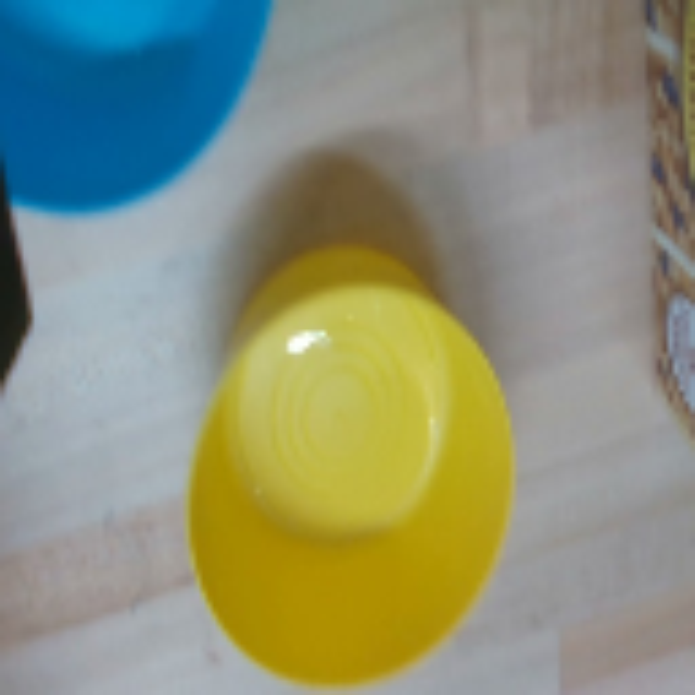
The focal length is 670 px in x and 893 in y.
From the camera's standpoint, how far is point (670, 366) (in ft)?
0.895

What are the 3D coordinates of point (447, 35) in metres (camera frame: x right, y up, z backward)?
(0.033, 0.077, -0.224)

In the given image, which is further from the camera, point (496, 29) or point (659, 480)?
point (659, 480)

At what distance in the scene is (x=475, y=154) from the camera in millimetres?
240

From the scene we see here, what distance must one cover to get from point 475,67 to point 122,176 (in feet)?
0.393

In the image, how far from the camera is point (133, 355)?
24.6 centimetres

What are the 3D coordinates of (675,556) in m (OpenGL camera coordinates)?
(0.159, -0.077, -0.328)

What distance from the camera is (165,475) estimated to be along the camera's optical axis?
265 mm

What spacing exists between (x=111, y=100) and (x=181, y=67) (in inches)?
0.87

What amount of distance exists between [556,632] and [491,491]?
11.6cm

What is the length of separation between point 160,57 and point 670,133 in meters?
0.172

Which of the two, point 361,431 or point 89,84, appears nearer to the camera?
point 89,84

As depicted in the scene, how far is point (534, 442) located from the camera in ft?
0.953

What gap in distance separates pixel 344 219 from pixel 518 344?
0.274 ft

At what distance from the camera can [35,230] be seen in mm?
225

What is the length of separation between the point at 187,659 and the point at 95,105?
7.41 inches

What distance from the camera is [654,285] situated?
0.890 feet

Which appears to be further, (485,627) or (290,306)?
(485,627)

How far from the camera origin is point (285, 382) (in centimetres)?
25.8

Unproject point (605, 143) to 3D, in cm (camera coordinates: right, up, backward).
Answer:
(9.3, 5.5, -24.7)

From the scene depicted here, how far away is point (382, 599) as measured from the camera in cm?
27.1
